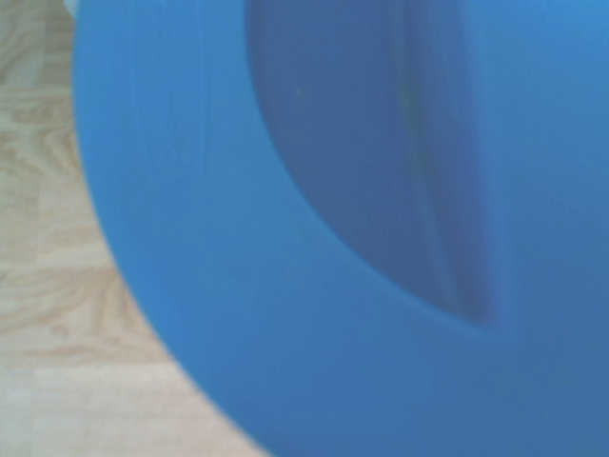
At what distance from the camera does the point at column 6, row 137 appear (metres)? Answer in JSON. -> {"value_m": 0.321}
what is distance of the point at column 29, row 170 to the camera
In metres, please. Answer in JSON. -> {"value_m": 0.319}
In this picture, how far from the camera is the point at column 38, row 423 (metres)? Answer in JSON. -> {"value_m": 0.301}
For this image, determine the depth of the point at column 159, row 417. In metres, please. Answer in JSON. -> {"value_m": 0.302}
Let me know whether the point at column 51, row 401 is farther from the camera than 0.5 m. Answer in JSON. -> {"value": false}
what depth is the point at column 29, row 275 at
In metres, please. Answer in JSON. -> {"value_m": 0.311}
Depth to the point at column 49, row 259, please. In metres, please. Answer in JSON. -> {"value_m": 0.312}
